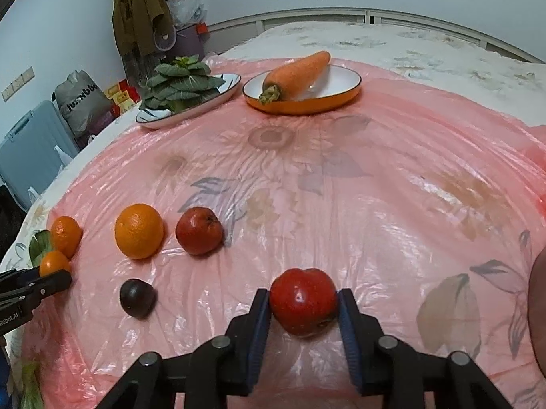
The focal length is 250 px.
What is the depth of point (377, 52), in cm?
45.7
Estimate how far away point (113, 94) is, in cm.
109.4
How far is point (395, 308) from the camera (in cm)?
12.5
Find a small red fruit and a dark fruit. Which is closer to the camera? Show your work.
Small red fruit: pixel (302, 296), depth ≈ 10.4 cm
Dark fruit: pixel (138, 298), depth ≈ 13.0 cm
Compare the depths: 10.4 < 13.0
Answer: small red fruit
